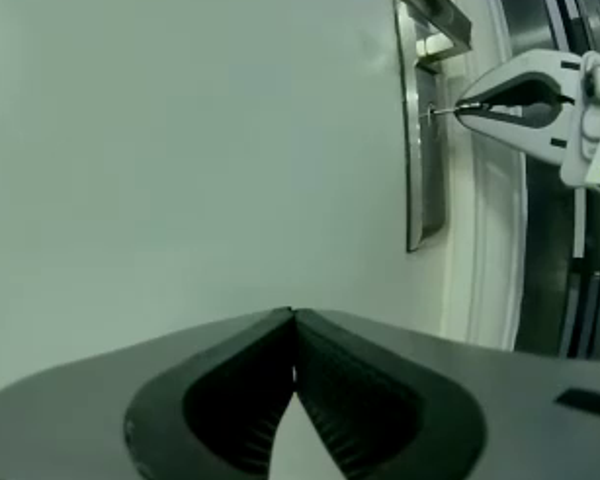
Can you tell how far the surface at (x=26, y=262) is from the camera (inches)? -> 4.2 in
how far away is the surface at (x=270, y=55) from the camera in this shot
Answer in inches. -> 6.3 in
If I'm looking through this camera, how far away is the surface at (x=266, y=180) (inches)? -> 6.9 in
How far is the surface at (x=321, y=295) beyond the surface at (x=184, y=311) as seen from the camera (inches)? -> 2.3 in
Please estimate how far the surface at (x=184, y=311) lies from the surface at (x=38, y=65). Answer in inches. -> 5.6 in
